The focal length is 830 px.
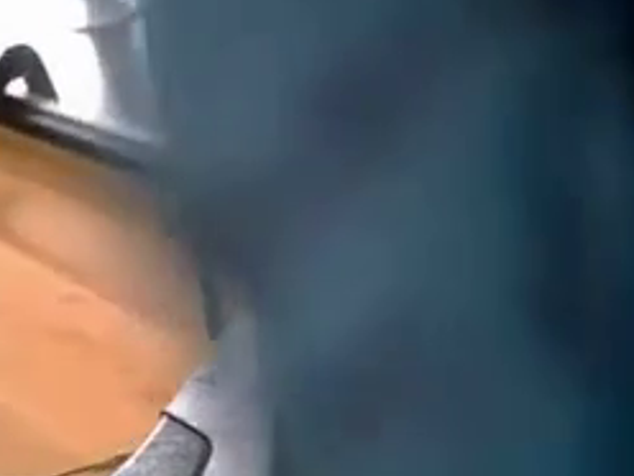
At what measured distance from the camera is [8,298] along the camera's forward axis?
50.6 centimetres

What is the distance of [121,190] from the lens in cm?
57.5

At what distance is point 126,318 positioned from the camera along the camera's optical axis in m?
0.484

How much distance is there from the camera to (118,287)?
504 mm

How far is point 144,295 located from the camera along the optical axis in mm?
497

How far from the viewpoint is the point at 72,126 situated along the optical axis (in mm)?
621

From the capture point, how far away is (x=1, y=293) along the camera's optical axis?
20.10 inches

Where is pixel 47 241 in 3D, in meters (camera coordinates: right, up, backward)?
(-0.181, -0.003, -0.542)

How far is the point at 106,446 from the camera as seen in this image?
0.421 m

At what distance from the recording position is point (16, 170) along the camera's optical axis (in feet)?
1.991
